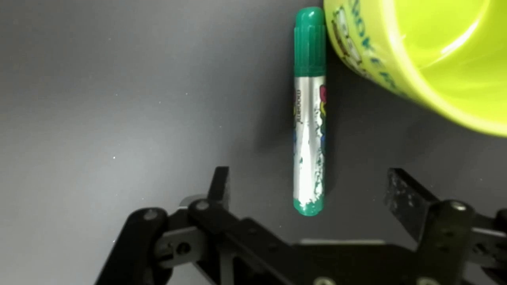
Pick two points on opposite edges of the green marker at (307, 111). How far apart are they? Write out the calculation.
Physical size ≈ 1.8 cm
Edges: (293, 111), (325, 111)
Size in the image = 325 − 293 = 32 px
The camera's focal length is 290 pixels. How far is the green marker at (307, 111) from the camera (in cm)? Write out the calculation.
Depth = focal length × physical size / size in the image = 290 × 1.8 / 32 = 16.3 cm
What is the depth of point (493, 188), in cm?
19.0
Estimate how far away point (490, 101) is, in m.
0.098
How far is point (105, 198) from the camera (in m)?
0.209
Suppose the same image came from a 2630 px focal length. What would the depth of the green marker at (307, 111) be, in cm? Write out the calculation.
Depth = focal length × physical size / size in the image = 2630 × 1.8 / 32 = 147.9 cm
